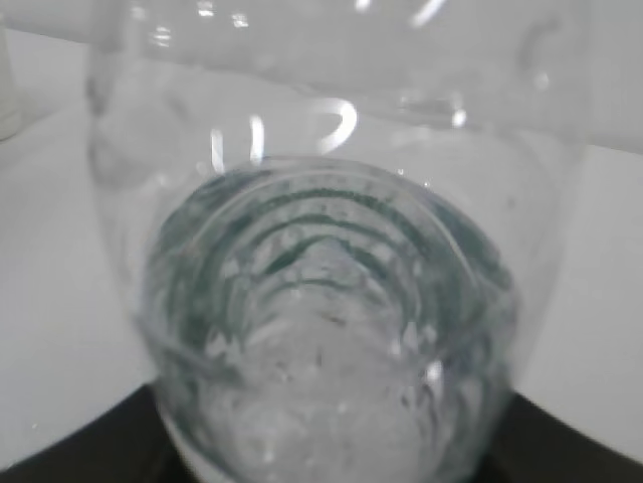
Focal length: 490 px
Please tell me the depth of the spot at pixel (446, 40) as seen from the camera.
41.3 centimetres.

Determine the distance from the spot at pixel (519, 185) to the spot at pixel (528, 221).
4.2 centimetres.

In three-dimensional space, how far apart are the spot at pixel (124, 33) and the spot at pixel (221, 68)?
10.7 centimetres.

